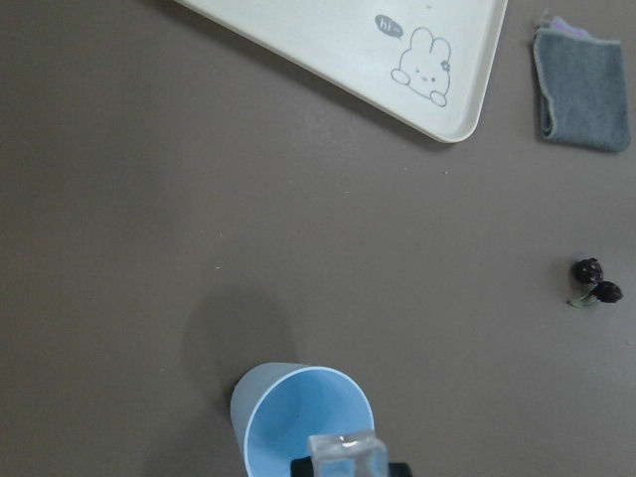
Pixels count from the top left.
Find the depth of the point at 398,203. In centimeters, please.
Around 38.6 cm.

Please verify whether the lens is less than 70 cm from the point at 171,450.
Yes.

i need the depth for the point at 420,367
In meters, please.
Around 0.380 m.

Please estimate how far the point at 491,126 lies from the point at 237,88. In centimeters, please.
Around 24.1 cm.

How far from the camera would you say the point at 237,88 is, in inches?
Around 13.3 in.

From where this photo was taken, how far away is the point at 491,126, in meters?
Around 0.434 m.

